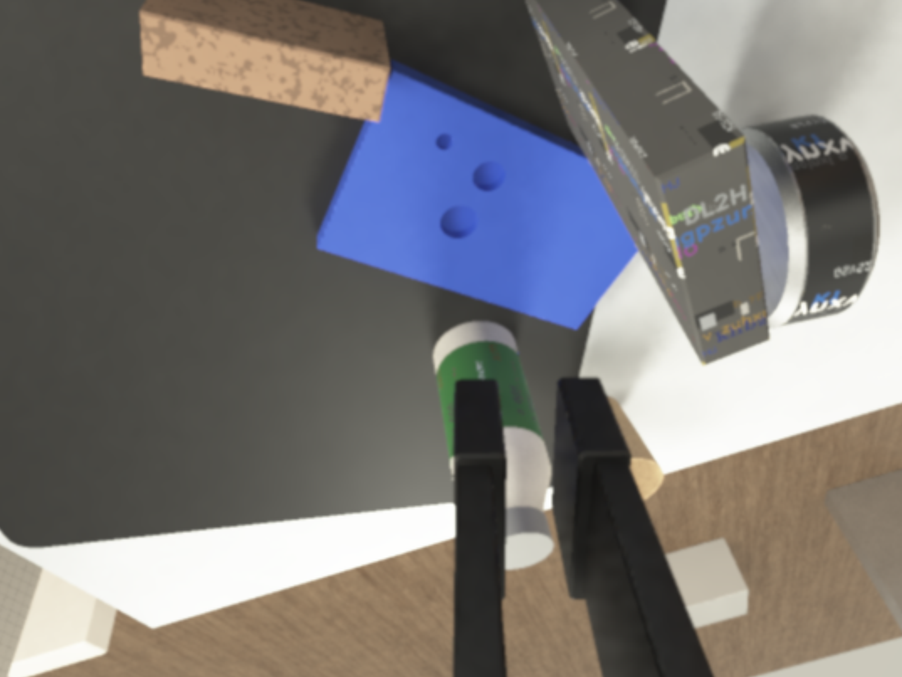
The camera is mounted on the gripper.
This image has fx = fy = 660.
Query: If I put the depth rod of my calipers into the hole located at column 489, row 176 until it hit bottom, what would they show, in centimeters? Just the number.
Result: 0.5
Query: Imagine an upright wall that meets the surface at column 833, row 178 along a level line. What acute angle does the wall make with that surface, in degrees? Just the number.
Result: 32
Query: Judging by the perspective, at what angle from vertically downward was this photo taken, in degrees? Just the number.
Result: 44
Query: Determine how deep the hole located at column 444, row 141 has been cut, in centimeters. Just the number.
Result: 0.3
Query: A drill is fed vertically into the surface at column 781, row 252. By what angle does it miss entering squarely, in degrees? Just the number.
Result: 89
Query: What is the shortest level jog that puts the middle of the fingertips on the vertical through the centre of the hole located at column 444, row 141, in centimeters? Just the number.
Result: 3.6
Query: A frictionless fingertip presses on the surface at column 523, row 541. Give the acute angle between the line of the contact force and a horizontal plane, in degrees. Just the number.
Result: 89
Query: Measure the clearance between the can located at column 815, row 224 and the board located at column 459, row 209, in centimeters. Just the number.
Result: 1.5
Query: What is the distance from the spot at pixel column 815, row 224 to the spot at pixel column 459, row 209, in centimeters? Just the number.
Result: 14.4
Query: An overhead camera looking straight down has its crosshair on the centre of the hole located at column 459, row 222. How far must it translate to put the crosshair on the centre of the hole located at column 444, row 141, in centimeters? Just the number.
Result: 3.9
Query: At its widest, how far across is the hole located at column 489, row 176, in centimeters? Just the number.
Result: 1.4
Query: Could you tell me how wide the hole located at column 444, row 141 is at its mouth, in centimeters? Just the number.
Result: 0.7
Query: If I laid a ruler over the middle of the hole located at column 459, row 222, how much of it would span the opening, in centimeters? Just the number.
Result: 1.7
